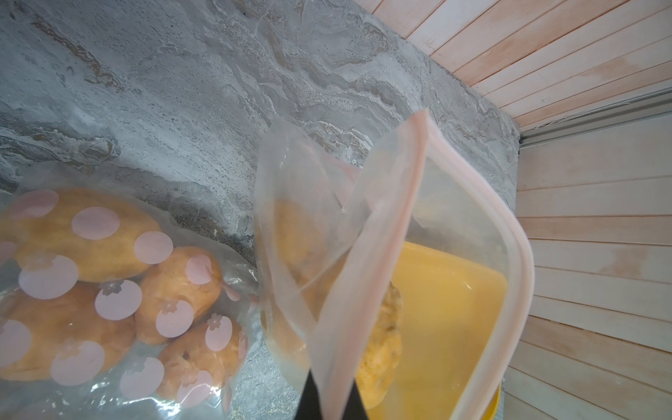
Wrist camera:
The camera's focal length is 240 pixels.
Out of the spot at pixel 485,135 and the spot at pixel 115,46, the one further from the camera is the spot at pixel 485,135.
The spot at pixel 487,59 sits 438 mm from the camera.
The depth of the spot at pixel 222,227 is 264 mm.
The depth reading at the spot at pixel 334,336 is 62 mm.
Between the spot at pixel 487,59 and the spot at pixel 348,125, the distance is 318 mm.
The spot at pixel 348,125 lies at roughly 348 mm from the camera.
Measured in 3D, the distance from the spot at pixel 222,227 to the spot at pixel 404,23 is 411 mm.
